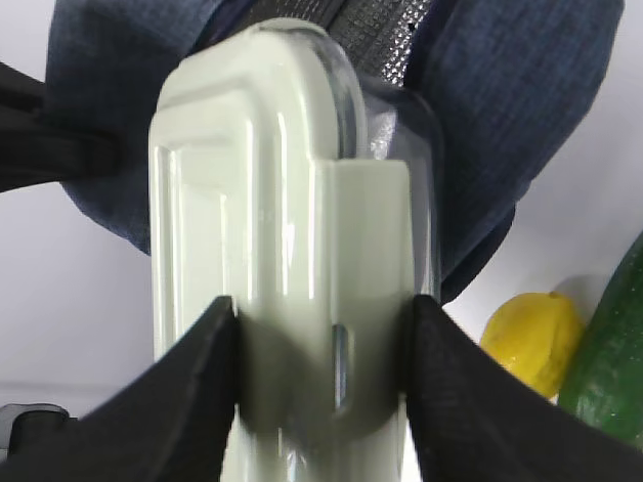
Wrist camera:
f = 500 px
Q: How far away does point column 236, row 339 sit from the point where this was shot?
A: Estimated at 10.6 cm.
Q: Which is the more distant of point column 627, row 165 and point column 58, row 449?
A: Point column 627, row 165 is the more distant one.
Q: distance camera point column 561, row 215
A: Close to 32.0 cm.
